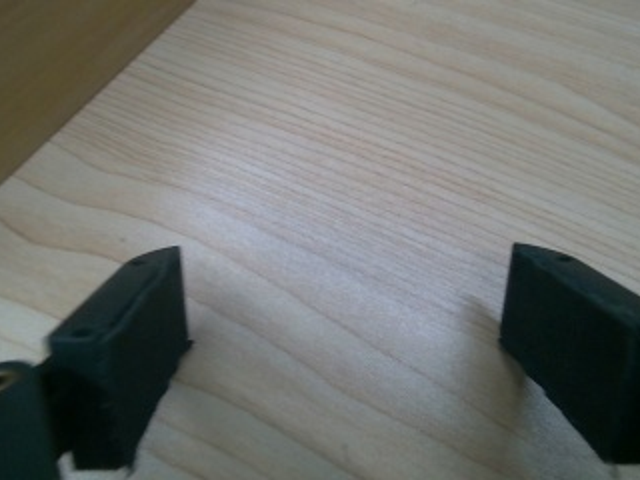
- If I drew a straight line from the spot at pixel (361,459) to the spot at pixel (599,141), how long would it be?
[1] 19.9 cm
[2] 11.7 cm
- [2] 11.7 cm
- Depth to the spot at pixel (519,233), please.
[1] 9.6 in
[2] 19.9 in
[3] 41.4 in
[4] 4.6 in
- [4] 4.6 in
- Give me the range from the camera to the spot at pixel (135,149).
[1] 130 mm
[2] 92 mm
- [1] 130 mm
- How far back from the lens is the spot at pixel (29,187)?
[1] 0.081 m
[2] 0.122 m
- [2] 0.122 m
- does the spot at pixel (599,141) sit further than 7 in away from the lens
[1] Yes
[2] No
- [2] No
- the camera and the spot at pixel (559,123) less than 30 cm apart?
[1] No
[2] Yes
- [2] Yes
